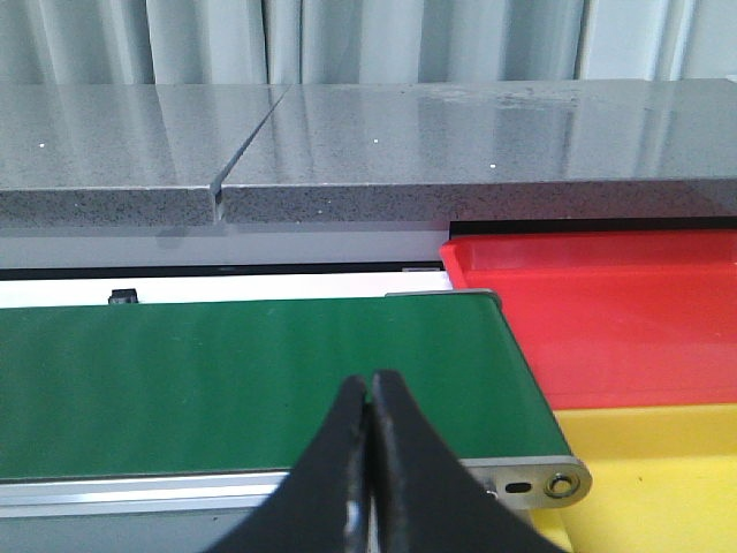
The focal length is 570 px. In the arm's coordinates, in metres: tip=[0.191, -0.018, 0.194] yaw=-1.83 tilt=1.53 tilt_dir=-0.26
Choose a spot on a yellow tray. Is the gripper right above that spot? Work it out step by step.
Yellow tray: pixel (661, 463)
Where the gripper would land: below the picture
Gap right in the picture ≈ 0.171 m
Gap up in the picture ≈ 0.171 m
Picture right, in the arm's axes = (cos(yaw), sin(yaw)) = (cos(-1.83), sin(-1.83)) = (-0.256, -0.967)
Picture up, in the arm's axes = (-sin(yaw), cos(yaw)) = (0.967, -0.256)
Move = gap right × picture right + gap up × picture up = 0.171 × (-0.256, -0.967) + 0.171 × (0.967, -0.256) = (0.122, -0.209) m
Target = tip + move = (0.191, -0.018) + (0.122, -0.209) = (0.313, -0.227) m
Length of the move = √(0.122² + (-0.209)²) = 0.242 m
Lined up (within 0.02 m)? 0.242 ≥ 0.02, so no
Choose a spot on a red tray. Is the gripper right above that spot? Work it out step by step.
Red tray: pixel (623, 317)
Where the gripper would land: below the picture
Gap right in the picture ≈ 0.214 m
Gap up in the picture ≈ 0.336 m
Picture right, in the arm's axes = (cos(yaw), sin(yaw)) = (cos(-1.83), sin(-1.83)) = (-0.256, -0.967)
Picture up, in the arm's axes = (-sin(yaw), cos(yaw)) = (0.967, -0.256)
Move = gap right × picture right + gap up × picture up = 0.214 × (-0.256, -0.967) + 0.336 × (0.967, -0.256) = (0.270, -0.293) m
Target = tip + move = (0.191, -0.018) + (0.270, -0.293) = (0.461, -0.311) m
Length of the move = √(0.270² + (-0.293)²) = 0.398 m
Lined up (within 0.02 m)? 0.398 ≥ 0.02, so no
